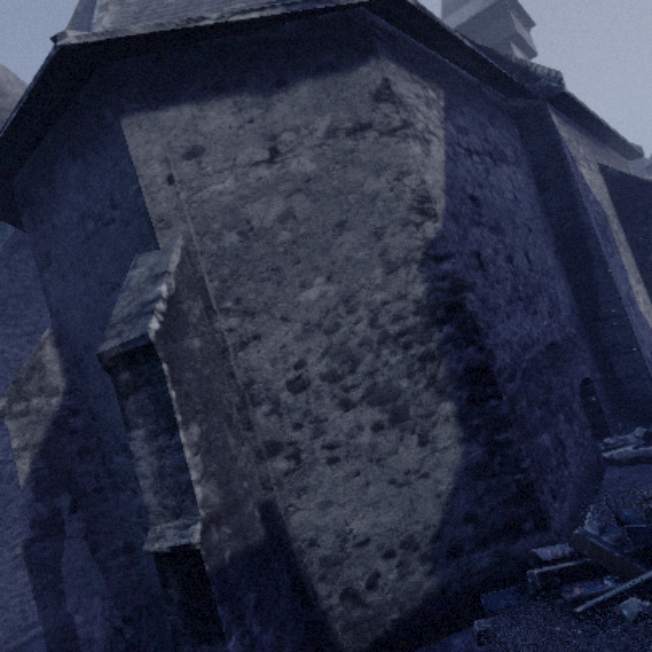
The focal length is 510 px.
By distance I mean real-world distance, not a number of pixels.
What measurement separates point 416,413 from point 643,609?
2.61m

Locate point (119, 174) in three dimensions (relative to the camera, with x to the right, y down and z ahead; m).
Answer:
(-2.45, -1.80, 5.89)

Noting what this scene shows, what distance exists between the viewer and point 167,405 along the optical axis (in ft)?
15.3

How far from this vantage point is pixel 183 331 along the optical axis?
5152mm

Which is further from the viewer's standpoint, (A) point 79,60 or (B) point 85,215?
(B) point 85,215

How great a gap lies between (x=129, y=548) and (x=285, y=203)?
17.2 ft

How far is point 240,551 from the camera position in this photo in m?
4.89

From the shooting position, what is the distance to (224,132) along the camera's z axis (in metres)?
5.96

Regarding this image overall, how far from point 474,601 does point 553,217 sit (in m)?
8.16

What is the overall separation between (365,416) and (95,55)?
5.02m

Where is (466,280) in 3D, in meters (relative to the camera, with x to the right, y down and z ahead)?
(1.71, -0.57, 6.49)

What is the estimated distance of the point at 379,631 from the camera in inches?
223

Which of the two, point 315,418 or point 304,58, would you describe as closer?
point 315,418

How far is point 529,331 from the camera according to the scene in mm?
7773

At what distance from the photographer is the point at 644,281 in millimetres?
14040

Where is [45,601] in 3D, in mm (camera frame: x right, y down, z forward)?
(-3704, 3623, 6531)

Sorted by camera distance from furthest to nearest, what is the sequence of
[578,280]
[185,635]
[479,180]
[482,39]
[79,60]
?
[482,39] > [578,280] > [479,180] > [79,60] > [185,635]

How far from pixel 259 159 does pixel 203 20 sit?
1536 mm

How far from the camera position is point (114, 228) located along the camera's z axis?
611cm

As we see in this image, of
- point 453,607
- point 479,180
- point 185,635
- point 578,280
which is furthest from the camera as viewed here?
point 578,280

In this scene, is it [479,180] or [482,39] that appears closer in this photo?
[479,180]

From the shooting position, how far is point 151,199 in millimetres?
5705

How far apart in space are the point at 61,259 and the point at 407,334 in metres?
4.85
